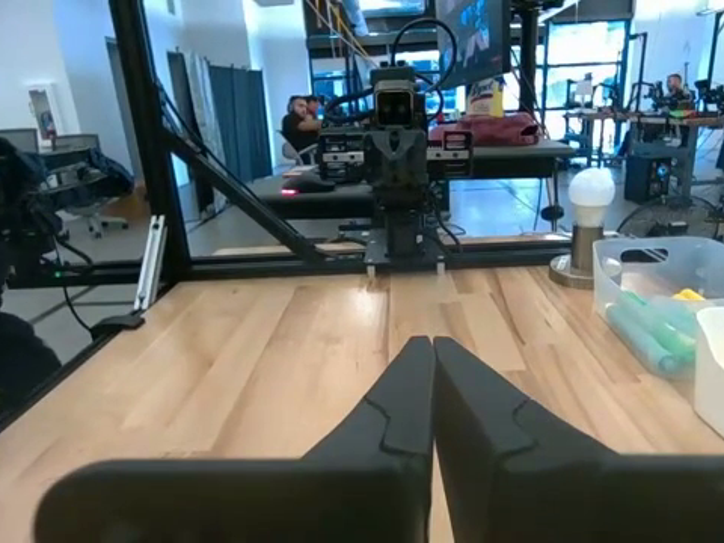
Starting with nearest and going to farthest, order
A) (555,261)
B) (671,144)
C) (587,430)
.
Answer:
(587,430) → (555,261) → (671,144)

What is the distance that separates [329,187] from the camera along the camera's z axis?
1.115 m

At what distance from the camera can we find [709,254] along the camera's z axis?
0.546 m

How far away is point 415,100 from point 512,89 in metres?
0.765

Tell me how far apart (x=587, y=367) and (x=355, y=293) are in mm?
328

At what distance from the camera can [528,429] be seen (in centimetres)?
6.4

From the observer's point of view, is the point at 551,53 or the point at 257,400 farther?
the point at 551,53

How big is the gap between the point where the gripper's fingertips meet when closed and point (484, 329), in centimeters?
46.0

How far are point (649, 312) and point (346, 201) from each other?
732 mm

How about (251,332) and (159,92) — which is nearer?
(251,332)

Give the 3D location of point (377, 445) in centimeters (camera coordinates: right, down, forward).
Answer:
(0.2, 2.2, 6.0)

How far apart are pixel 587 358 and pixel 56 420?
0.493m

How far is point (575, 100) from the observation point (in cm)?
460.0

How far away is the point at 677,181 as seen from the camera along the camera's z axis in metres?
3.867

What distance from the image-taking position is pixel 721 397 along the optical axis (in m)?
0.340

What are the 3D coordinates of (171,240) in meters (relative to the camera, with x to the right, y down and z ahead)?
(-0.290, -0.047, 0.762)

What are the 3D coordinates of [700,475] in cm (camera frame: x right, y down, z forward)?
(2.4, 1.5, 3.4)

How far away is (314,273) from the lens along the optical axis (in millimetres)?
766

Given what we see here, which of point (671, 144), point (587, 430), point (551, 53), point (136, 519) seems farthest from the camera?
point (551, 53)

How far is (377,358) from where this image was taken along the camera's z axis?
0.504 m

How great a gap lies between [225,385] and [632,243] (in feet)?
1.582

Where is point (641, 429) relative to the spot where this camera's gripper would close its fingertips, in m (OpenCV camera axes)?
(0.200, 0.103, 0.257)

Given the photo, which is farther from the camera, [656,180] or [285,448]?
[656,180]

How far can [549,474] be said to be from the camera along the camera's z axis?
0.164 ft

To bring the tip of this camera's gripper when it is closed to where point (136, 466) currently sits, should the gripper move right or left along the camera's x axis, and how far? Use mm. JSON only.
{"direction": "left", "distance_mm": 32}

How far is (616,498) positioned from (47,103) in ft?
19.507

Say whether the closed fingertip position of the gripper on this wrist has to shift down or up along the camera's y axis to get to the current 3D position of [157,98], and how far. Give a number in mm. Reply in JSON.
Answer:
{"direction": "up", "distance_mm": 262}
